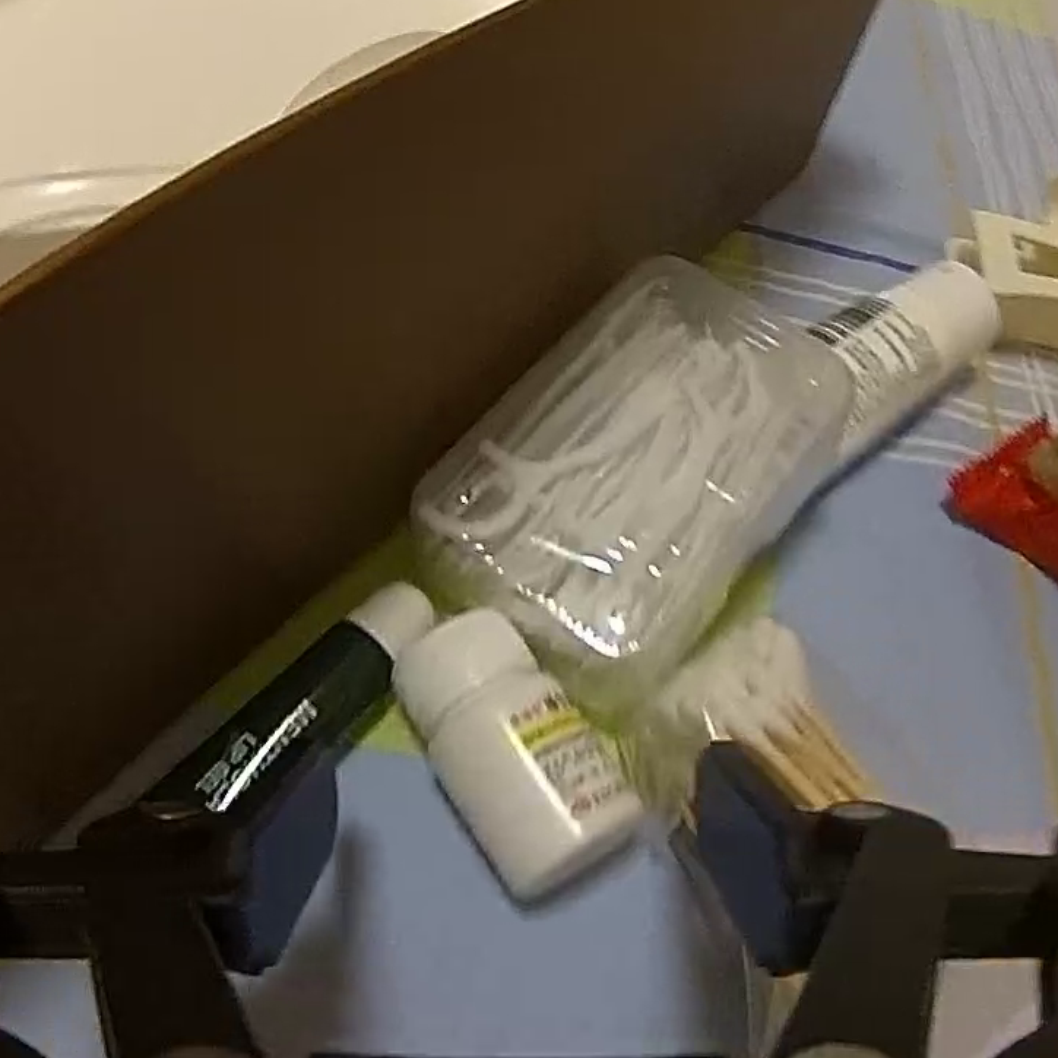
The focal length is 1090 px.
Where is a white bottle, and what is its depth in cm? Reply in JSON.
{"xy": [522, 767], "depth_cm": 18.1}
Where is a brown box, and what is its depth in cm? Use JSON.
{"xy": [193, 387], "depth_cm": 13.5}
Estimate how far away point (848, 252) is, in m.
0.30
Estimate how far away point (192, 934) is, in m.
0.08
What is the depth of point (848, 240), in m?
0.31
